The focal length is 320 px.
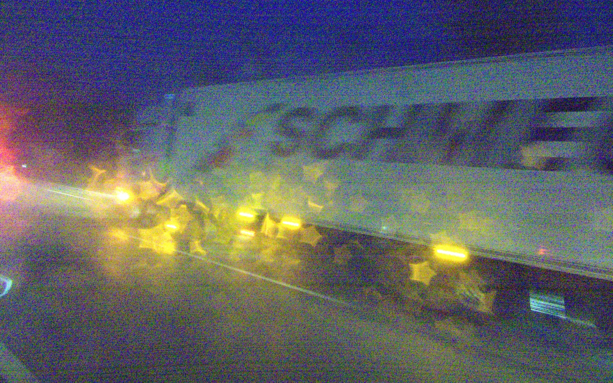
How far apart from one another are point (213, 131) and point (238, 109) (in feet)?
3.12

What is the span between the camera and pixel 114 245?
6.90 metres

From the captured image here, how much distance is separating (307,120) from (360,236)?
2.53 metres

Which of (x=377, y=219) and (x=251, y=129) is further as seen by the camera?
(x=251, y=129)

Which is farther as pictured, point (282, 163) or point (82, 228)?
point (82, 228)

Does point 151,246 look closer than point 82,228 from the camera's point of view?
Yes

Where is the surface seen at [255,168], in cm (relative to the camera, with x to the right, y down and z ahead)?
(-119, -69, 716)

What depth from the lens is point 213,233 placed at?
25.4ft

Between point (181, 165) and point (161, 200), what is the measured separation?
48.9 inches

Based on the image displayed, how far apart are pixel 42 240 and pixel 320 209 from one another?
5.65m

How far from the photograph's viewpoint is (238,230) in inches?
292

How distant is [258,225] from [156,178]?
4.17 metres

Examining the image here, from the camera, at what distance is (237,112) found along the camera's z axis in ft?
24.9

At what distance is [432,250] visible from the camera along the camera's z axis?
5104mm

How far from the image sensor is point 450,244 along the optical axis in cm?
501

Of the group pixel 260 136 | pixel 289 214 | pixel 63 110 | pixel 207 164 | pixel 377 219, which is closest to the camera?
pixel 377 219

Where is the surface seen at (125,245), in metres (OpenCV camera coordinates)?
(-4.08, 0.97, 7.04)

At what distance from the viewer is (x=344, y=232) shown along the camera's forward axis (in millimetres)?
5895

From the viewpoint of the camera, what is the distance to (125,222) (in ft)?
32.7

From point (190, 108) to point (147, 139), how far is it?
1.80m

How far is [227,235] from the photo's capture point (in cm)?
732

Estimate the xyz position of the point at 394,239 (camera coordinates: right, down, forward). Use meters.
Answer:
(1.48, 0.65, 5.42)

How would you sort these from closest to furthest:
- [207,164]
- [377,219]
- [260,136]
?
[377,219] < [260,136] < [207,164]
